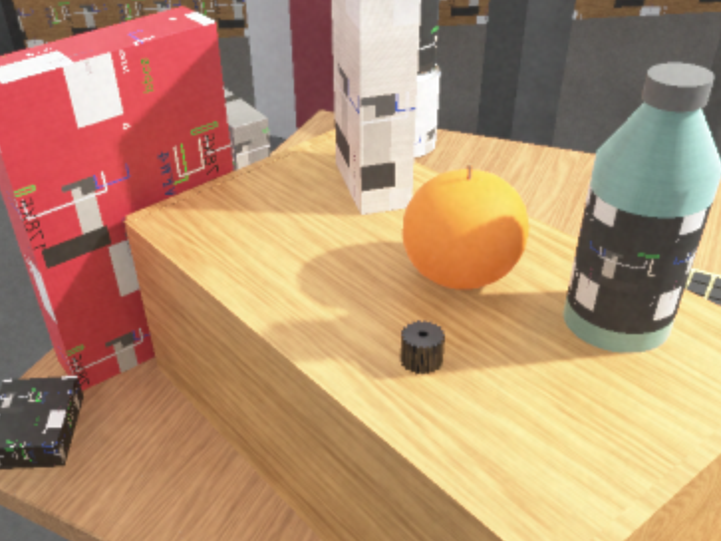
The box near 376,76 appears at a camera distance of 53.8 centimeters.
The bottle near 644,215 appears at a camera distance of 41.9 centimeters.
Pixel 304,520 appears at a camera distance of 55.9 centimeters.
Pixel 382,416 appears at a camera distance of 42.9 centimeters.
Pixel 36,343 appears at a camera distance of 206.9 centimeters.
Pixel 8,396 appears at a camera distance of 62.6 centimeters.
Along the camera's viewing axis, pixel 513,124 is 222.8 centimeters out.
